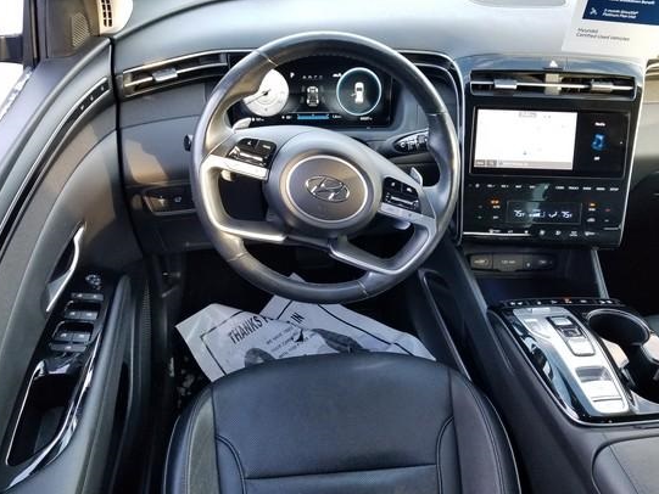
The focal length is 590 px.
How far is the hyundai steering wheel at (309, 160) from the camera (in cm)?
82.5
